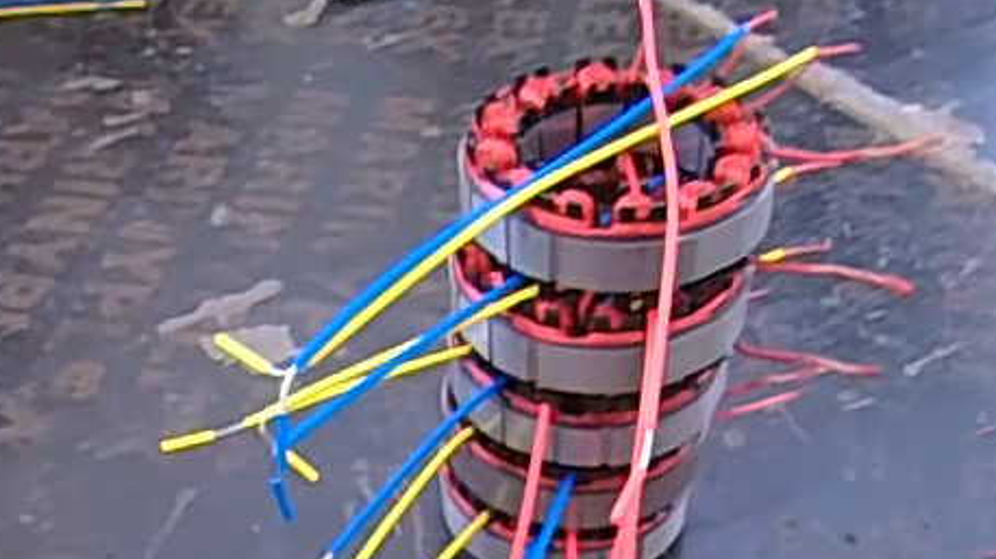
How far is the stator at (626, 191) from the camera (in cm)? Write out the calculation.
Edge pixels: (458, 175), (774, 175)
Real span ~ 8.8 cm
Apparent span = 774 - 458 = 316 px
Focal length ~ 1300 px
Depth = focal length * real span / apparent span = 1300 * 8.8 / 316 = 36.2 cm
